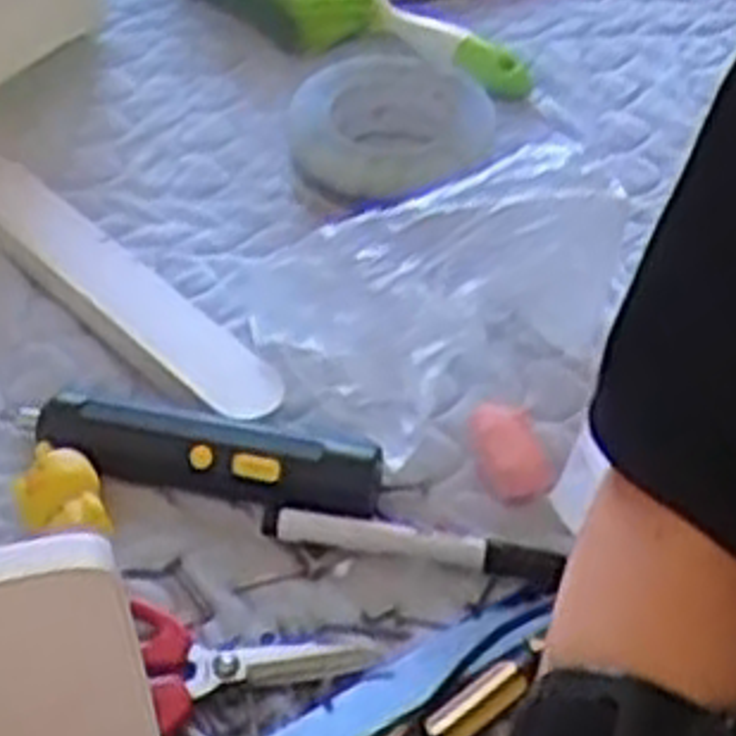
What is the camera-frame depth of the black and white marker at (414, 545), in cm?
65.3
